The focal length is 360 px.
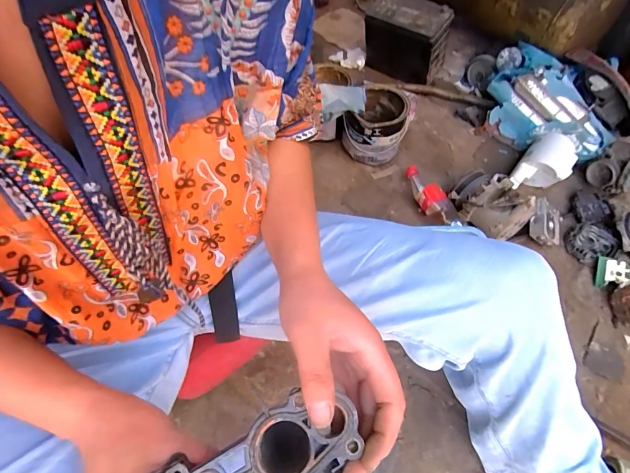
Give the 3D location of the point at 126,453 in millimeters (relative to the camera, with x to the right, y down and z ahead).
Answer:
(-131, 150, 253)

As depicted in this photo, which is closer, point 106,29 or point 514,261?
point 106,29

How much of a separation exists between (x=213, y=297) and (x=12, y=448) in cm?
21.4

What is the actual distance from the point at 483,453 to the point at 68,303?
0.638 meters

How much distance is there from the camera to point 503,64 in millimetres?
1019

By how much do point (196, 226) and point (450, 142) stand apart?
901 mm

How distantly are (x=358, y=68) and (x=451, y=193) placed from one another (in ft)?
1.958

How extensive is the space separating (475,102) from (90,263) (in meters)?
1.119

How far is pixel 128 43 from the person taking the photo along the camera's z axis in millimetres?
205

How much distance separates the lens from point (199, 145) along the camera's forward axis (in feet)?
0.916

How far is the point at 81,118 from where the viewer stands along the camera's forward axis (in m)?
0.215

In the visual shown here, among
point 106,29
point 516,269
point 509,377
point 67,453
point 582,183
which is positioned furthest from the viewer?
point 582,183

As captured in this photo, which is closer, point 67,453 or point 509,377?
point 67,453

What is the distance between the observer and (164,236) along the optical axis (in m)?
0.334

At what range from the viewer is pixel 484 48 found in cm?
120.8

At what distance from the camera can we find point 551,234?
2.706ft

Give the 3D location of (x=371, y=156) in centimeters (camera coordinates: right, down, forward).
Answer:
(15.1, -21.4, 97.3)

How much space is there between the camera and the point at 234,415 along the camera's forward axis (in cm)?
67.0

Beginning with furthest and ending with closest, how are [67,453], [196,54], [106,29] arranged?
[67,453], [196,54], [106,29]

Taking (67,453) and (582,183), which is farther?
(582,183)

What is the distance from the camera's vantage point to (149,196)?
29.0 centimetres

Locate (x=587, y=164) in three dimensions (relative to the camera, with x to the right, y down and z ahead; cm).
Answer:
(69.8, -18.4, 93.3)

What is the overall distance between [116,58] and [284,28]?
0.115 meters
